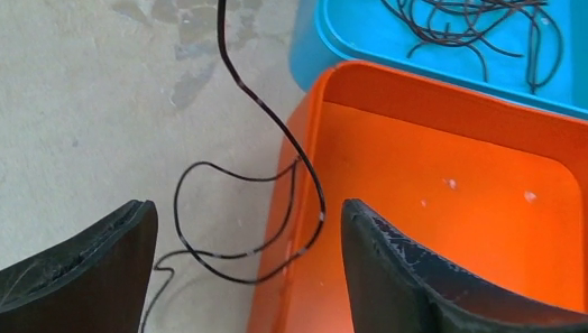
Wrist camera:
How far is the bare orange tray located at column 486, row 194 from where the picture was taken in cm? Roughly is fine.
Answer:
28
Taking 40 centimeters as the threshold, is the surface at column 175, row 114 beyond it from the camera? True or false?
Answer:
False
Which has the larger depth value, the surface at column 77, row 192 or the surface at column 587, row 248?
Answer:
surface at column 587, row 248
